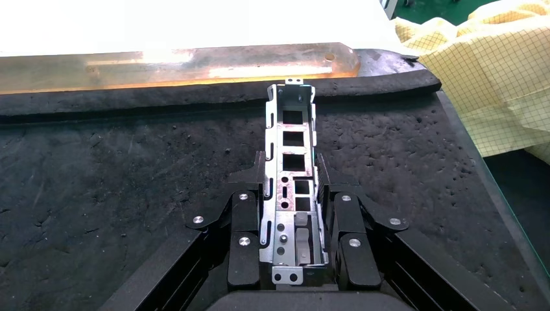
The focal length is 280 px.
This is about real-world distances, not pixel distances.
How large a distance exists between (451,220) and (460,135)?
0.076 metres

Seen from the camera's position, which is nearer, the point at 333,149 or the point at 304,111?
the point at 304,111

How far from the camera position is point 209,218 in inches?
4.07

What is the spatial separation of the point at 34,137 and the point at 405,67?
31.2 cm

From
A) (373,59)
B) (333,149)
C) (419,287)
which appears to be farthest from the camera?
(373,59)

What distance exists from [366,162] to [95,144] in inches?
7.49

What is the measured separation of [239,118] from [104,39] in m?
0.177

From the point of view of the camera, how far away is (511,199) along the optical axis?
0.926 feet

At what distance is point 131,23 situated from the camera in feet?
0.956

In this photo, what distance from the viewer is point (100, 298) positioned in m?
0.147

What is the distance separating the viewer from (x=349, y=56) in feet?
0.834

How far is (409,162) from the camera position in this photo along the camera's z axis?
0.663 ft

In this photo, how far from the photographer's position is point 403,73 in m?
0.241

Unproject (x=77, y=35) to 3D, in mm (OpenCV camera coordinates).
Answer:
(-196, -121, 276)

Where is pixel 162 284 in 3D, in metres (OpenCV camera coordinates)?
(-0.032, 0.035, 0.079)

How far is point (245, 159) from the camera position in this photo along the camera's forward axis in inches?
7.71

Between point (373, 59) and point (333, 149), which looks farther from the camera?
point (373, 59)

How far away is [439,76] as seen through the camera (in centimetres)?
31.3

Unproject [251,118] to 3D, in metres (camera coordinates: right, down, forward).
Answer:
(-0.019, -0.031, 0.216)

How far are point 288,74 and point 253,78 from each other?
31 millimetres

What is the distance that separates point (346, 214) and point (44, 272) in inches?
6.47

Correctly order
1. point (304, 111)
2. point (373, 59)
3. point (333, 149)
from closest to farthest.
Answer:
point (304, 111) → point (333, 149) → point (373, 59)

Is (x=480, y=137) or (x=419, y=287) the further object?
(x=480, y=137)
